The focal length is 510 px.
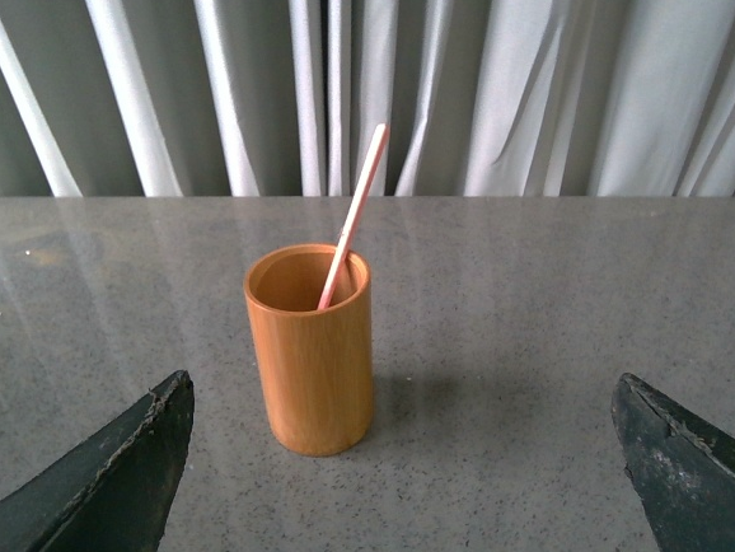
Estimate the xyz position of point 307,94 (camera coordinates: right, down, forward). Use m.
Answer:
(-0.076, -0.227, 0.631)

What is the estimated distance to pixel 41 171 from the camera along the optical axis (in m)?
0.735

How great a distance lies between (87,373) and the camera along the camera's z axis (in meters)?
0.432

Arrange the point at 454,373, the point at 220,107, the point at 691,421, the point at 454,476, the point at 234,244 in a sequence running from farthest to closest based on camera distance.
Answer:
the point at 220,107
the point at 234,244
the point at 454,373
the point at 454,476
the point at 691,421

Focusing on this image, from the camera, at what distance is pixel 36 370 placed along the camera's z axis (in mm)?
435

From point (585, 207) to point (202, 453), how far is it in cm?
56.1

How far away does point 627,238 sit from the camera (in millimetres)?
611

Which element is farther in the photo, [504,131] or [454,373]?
[504,131]

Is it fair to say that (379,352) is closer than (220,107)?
Yes

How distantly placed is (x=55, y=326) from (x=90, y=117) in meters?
0.349

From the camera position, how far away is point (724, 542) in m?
0.074

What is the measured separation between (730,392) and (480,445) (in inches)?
8.56

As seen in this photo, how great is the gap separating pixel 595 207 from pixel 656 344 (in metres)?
0.272

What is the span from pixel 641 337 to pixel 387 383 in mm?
241

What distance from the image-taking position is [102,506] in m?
0.069

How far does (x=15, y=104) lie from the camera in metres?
0.682

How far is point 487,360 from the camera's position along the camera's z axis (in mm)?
440

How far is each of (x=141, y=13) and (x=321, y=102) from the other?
0.233 meters

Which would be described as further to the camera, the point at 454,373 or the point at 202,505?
the point at 454,373

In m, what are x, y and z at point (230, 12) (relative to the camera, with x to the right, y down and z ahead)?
(-0.159, -0.308, 0.583)

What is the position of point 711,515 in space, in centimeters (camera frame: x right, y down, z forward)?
(5.1, 3.6, 7.6)

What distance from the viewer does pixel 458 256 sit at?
0.581 m

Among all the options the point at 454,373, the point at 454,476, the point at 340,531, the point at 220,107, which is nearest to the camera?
the point at 340,531
